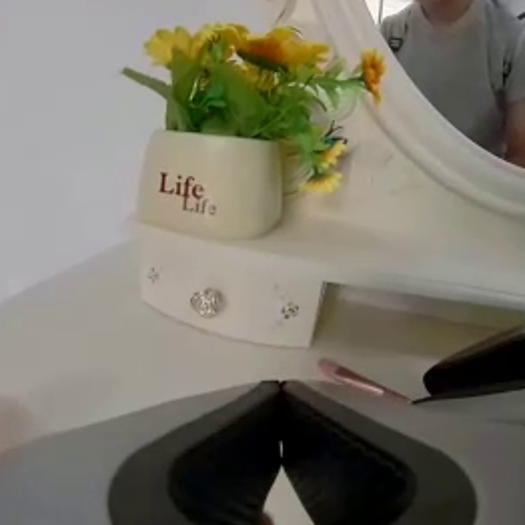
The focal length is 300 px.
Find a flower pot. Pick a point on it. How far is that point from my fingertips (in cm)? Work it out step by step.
Where the fingertips would meet: pixel (298, 376), depth ~ 11.0 cm
Flower pot: pixel (205, 185), depth ~ 21.5 cm
Ahead = object depth - fingertip depth = 21.5 - 11.0 = 10.5 cm
Right of the fingertips ~ -6.0 cm
Down from the fingertips ~ -9.2 cm
Total distance = sqrt(ahead**2 + right**2 + down**2) = sqrt(10.5**2 + (-6.0)**2 + (-9.2)**2) = 15.2 cm
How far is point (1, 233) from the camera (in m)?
0.662
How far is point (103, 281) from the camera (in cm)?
31.2
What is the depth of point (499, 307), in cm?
19.9
